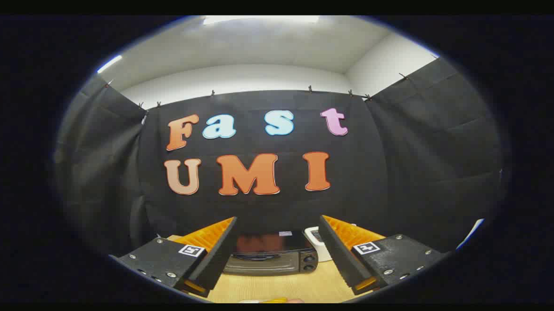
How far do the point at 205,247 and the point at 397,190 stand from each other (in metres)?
1.175

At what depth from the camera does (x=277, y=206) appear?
873 millimetres

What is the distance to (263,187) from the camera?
0.892 meters

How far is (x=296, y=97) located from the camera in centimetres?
104.3

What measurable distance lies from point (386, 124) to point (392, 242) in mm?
1216

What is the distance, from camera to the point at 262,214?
858mm

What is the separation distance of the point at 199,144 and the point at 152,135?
469 millimetres

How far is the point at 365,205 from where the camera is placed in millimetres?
881

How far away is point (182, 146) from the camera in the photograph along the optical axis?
916 mm

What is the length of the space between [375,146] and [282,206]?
82.6 centimetres

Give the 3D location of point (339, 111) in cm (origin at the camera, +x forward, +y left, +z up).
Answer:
(104.3, -46.4, 38.2)

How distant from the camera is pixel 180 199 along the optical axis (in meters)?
0.853

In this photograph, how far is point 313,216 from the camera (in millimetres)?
866

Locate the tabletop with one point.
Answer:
[275,287]

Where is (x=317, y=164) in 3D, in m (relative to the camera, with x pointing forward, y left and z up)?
(0.937, -0.253, -0.065)
